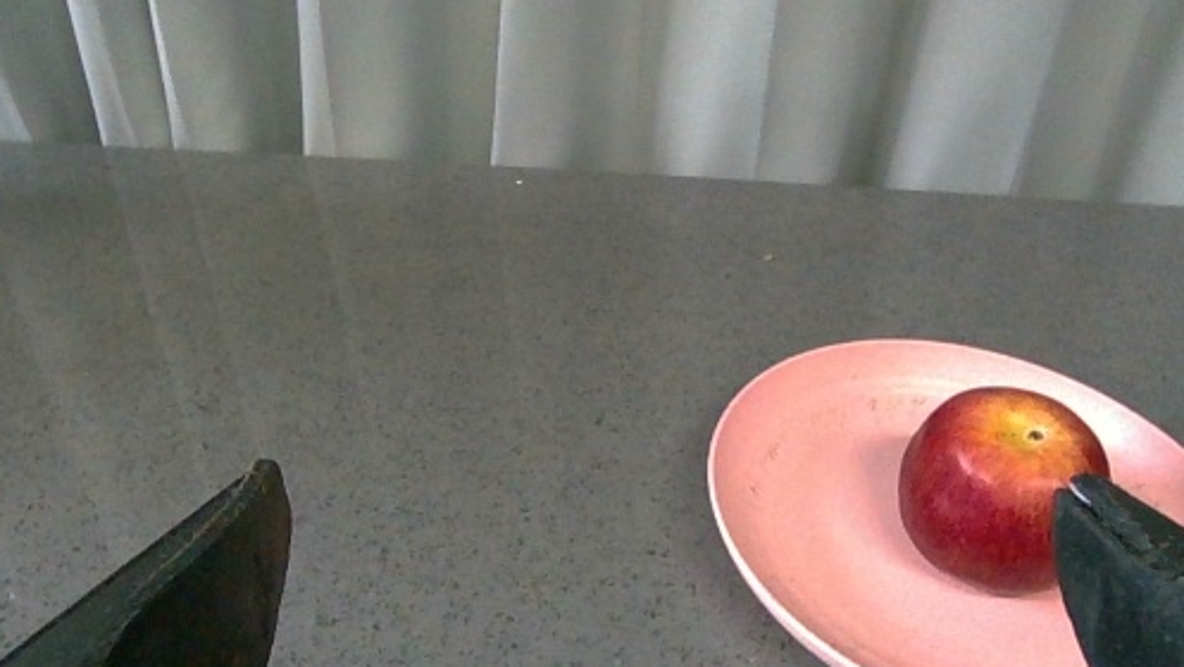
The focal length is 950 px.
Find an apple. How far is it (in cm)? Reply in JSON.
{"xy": [994, 484], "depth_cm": 35.7}
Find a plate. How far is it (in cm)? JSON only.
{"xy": [815, 506], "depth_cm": 42.5}
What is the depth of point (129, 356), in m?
0.533
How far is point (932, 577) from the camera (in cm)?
39.0
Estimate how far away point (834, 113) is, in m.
0.694
